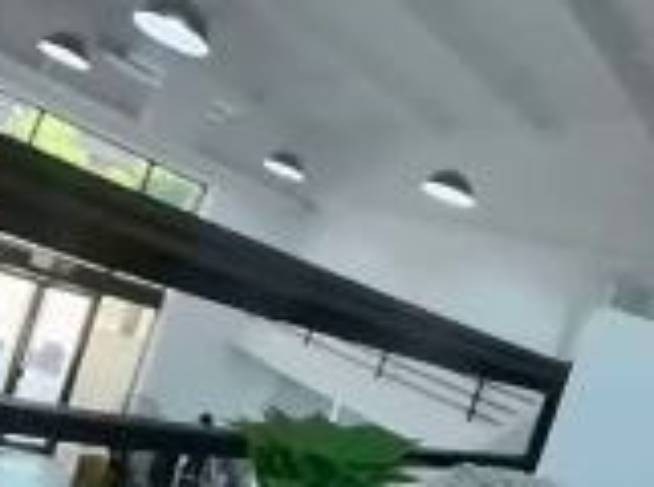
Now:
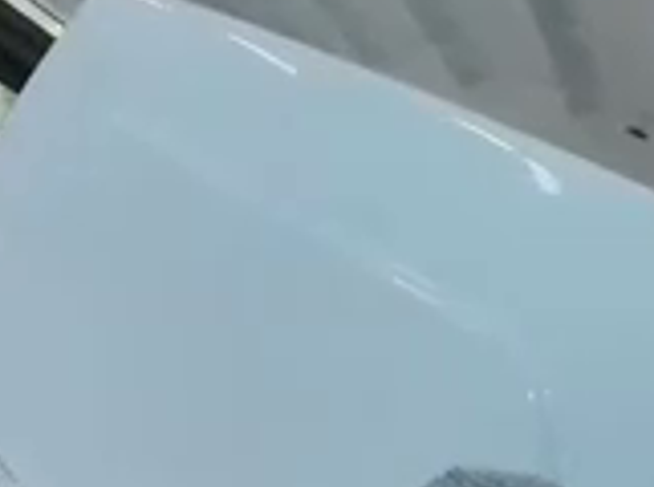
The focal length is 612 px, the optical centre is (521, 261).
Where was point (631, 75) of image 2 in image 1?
out of view
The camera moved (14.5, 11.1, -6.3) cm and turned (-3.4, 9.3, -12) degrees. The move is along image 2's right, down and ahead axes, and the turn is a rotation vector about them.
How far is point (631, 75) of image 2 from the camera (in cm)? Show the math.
In image 1: out of view, so can't triangulate
Depth ≈ 534.0 cm
